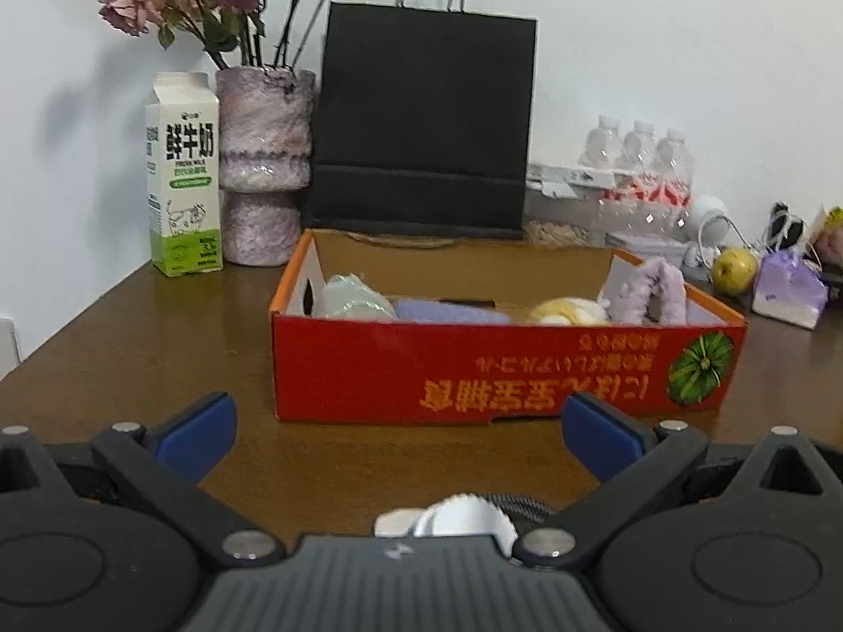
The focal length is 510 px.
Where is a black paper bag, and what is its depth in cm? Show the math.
Location: (422, 121)
Opposite edges: (312, 115), (529, 130)
Apparent size = sqrt((529 - 312)^2 + (130 - 115)^2) = 218 px
Physical size: about 25.9 cm
Distance = focal length * physical size / apparent size = 510 * 25.9 / 218 = 60.6 cm
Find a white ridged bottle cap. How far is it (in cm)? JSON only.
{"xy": [458, 518], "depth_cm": 17.3}
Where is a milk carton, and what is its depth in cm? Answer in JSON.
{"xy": [183, 183], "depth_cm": 53.5}
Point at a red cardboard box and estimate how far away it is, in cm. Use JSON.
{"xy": [471, 368], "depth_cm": 29.3}
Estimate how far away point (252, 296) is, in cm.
51.4
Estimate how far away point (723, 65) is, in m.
0.689
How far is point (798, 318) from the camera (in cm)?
51.2
